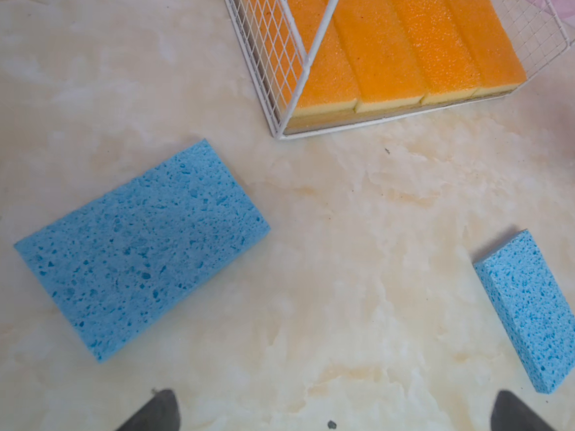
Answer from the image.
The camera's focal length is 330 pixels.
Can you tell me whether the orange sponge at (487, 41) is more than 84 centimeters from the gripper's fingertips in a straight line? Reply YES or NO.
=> NO
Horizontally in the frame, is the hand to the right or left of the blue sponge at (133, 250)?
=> right
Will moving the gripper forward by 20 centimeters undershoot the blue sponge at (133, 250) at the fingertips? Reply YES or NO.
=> NO
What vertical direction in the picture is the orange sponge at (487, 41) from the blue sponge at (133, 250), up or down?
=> up
